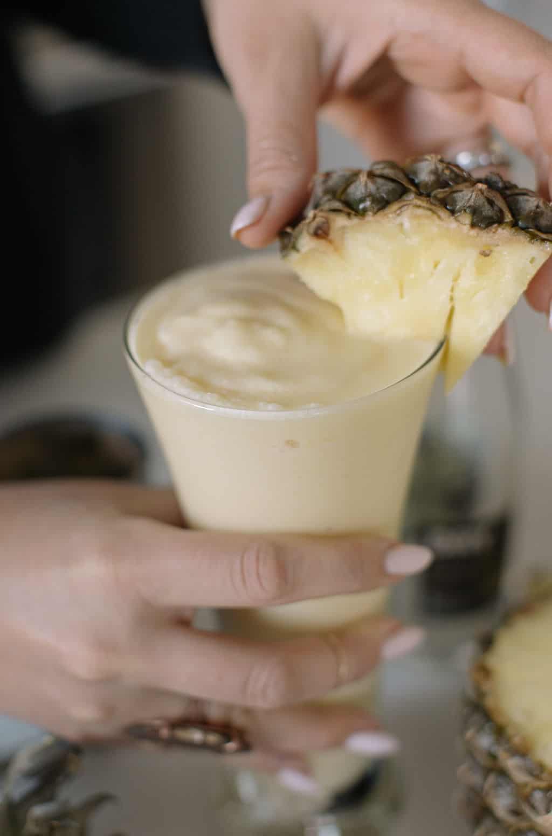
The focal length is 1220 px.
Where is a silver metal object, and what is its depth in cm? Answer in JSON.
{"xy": [483, 158], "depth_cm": 41.3}
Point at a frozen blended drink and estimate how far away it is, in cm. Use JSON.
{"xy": [281, 428], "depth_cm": 31.8}
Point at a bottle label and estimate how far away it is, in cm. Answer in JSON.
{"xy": [462, 563], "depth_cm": 45.2}
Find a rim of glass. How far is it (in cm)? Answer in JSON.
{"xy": [243, 410], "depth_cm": 31.5}
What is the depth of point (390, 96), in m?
0.436
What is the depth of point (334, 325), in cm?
34.8
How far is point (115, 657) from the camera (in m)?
0.349
